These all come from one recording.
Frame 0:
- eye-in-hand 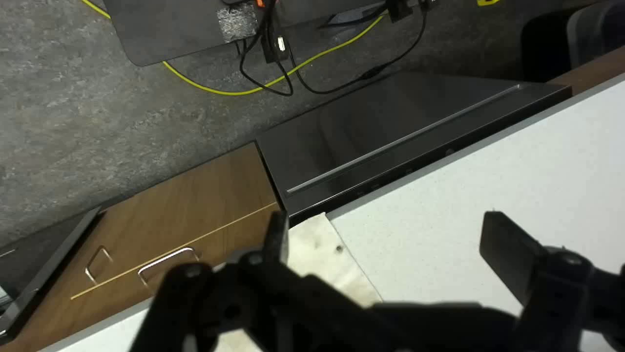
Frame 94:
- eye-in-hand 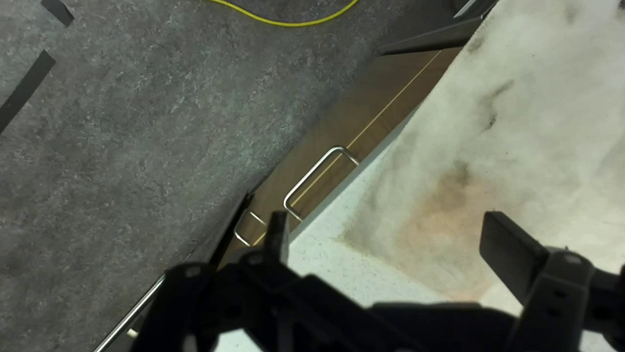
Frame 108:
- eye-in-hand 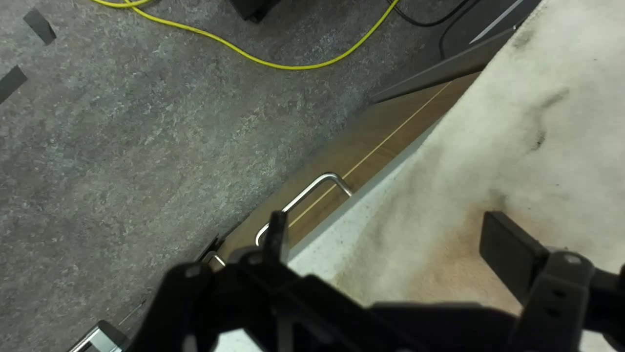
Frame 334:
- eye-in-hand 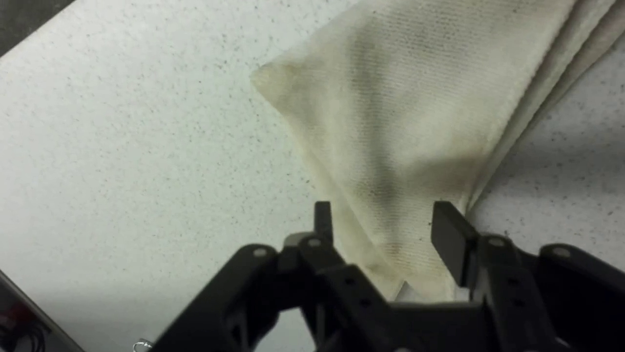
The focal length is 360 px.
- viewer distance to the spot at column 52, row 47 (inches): 10.4
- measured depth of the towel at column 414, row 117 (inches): 7.6
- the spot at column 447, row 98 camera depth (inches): 7.1
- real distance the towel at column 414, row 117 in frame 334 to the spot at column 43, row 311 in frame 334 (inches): 25.9
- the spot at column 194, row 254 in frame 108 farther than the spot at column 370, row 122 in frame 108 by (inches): 20.7
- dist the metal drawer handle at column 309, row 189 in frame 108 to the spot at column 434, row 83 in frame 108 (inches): 10.8
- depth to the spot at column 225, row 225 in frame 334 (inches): 12.0
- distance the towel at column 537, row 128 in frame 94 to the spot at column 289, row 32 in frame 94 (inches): 38.0
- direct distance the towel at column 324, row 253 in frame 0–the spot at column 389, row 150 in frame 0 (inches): 10.6
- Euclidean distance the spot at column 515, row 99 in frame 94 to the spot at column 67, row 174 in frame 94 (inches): 58.3
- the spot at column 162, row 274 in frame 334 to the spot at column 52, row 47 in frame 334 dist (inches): 9.3
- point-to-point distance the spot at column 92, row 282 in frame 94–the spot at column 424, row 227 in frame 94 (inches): 62.1
